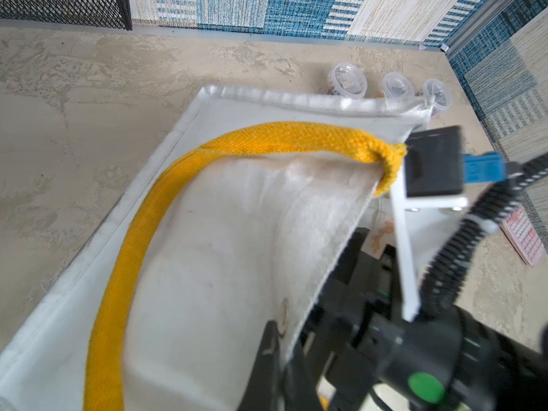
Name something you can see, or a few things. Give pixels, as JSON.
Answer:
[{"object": "canvas bag", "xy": [211, 249]}]

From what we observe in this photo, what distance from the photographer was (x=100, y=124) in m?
0.325

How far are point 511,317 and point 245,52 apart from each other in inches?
26.59

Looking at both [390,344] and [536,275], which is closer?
[390,344]

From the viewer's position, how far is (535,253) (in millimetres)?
462

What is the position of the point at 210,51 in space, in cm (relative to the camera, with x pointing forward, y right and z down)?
(40.3, -11.1, -25.4)

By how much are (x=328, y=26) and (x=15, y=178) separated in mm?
595

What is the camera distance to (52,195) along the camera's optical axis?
11.33 inches

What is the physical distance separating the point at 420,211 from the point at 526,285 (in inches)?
22.21

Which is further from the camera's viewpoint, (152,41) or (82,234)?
(152,41)

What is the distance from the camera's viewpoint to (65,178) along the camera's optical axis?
0.296 metres

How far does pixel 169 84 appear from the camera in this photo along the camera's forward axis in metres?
0.367

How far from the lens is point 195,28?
43.3 cm

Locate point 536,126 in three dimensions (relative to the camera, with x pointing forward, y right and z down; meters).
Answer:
(0.528, 0.637, -0.179)

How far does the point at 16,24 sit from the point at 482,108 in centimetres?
100.2

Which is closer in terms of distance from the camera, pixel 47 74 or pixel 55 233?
pixel 55 233

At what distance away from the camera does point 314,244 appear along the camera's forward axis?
0.098m

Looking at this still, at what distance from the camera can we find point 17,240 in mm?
267
